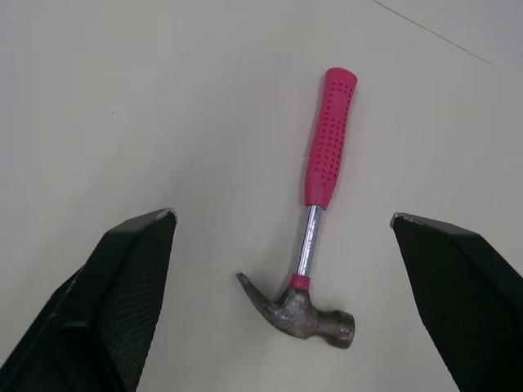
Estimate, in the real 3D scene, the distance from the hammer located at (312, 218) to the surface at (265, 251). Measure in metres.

0.035 m

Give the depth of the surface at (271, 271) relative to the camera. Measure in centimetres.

18.9 cm

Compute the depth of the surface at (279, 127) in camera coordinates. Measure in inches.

8.4 in

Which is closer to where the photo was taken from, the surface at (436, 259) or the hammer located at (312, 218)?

the surface at (436, 259)

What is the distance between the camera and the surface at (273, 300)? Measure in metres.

0.183 m

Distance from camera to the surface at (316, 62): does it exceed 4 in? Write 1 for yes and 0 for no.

1

